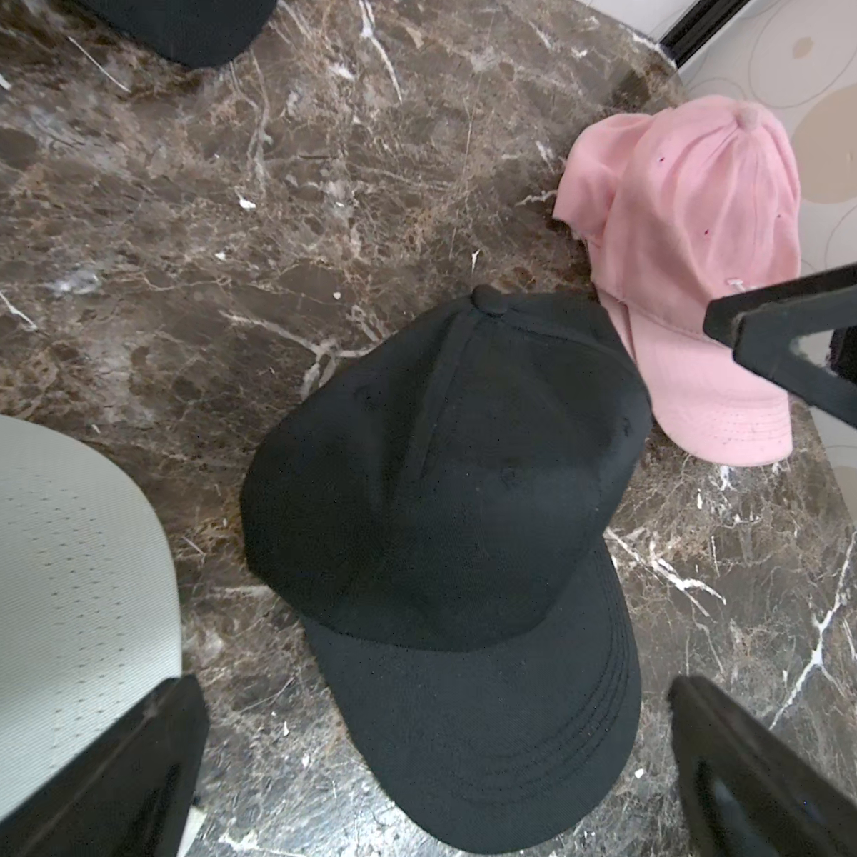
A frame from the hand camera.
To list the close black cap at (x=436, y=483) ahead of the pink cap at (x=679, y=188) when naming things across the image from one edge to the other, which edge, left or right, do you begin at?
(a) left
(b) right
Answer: a
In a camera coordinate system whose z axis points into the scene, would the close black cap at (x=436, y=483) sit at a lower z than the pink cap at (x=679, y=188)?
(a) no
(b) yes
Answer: b
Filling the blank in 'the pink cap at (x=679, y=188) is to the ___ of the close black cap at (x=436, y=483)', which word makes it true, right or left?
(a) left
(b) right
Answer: b
